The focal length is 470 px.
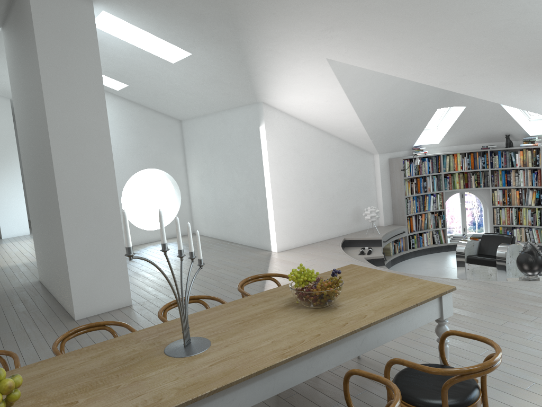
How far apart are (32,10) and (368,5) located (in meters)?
3.78

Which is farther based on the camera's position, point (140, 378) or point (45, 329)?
point (45, 329)

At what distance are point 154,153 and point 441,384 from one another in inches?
344

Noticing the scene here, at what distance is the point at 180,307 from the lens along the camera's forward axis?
2617 mm

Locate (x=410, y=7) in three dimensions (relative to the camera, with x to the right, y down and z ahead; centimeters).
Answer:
(128, -166, 427)

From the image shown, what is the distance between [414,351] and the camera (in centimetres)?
405

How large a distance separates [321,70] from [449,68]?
1611mm

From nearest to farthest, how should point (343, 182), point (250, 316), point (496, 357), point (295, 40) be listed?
point (496, 357)
point (250, 316)
point (295, 40)
point (343, 182)

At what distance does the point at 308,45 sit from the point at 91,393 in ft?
14.5

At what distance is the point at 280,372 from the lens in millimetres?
2434

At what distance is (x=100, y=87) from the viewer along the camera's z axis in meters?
5.81

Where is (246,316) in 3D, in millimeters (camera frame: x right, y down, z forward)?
(-160, 827, 3054)

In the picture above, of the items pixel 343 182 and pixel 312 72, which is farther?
pixel 343 182

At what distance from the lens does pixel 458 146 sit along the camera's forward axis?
9.89m

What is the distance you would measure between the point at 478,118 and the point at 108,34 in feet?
22.2

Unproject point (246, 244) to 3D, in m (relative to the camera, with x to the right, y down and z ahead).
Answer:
(-0.46, 1.05, 9.04)

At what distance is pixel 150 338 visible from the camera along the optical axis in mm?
2841

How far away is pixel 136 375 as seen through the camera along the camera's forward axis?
2.38m

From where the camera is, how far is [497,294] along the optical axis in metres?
5.20

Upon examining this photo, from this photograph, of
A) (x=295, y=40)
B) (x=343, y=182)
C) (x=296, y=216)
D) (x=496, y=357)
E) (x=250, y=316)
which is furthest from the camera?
(x=343, y=182)

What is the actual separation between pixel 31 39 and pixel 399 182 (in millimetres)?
6867

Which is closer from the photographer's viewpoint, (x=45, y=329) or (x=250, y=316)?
(x=250, y=316)

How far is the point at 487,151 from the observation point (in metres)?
9.72
